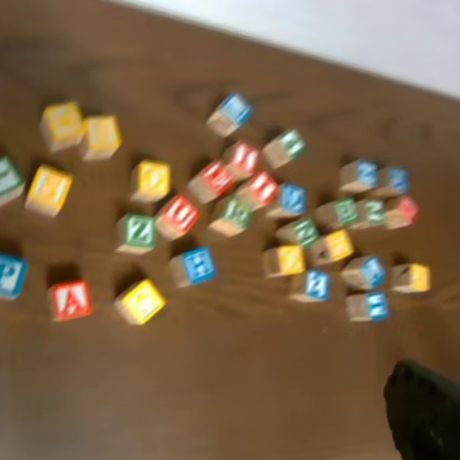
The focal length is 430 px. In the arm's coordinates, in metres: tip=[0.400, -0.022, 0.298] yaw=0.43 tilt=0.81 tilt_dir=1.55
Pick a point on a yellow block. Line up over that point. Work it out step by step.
Yellow block: pixel (143, 301)
Going straight down, the gripper lands at: (25, 352)
Offset right in the image ≈ 0.094 m
Offset up in the image ≈ 0.045 m
Image right, in the arm's axes = (cos(yaw), sin(yaw)) = (cos(0.43), sin(0.43)) = (0.909, 0.417)
Image up, in the arm's axes = (-sin(yaw), cos(yaw)) = (-0.417, 0.909)
Move = offset right × image right + offset up × image up = 0.094 × (0.909, 0.417) + 0.045 × (-0.417, 0.909) = (0.067, 0.080) m
Target = tip + move = (0.400, -0.022) + (0.067, 0.080) = (0.467, 0.058) m
Length of the move = √(0.067² + 0.080²) = 0.104 m
Lined up before moving (within 0.02 m)? 0.104 ≥ 0.02, so no
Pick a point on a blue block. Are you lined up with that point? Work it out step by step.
Blue block: pixel (200, 265)
Going straight down, the gripper lands at: (25, 352)
Offset right in the image ≈ 0.151 m
Offset up in the image ≈ 0.084 m
Image right, in the arm's axes = (cos(yaw), sin(yaw)) = (cos(0.43), sin(0.43)) = (0.909, 0.417)
Image up, in the arm's axes = (-sin(yaw), cos(yaw)) = (-0.417, 0.909)
Move = offset right × image right + offset up × image up = 0.151 × (0.909, 0.417) + 0.084 × (-0.417, 0.909) = (0.102, 0.139) m
Target = tip + move = (0.400, -0.022) + (0.102, 0.139) = (0.502, 0.117) m
Length of the move = √(0.102² + 0.139²) = 0.172 m
Lined up (within 0.02 m)? 0.172 ≥ 0.02, so no
